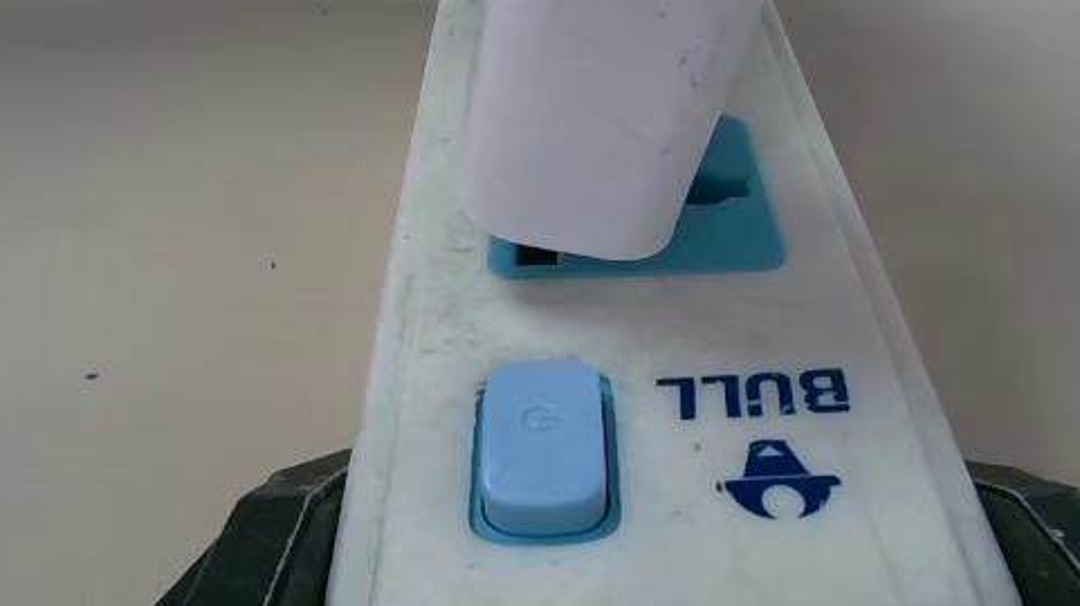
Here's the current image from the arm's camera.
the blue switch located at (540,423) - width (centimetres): 1.1
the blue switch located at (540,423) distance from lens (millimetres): 77
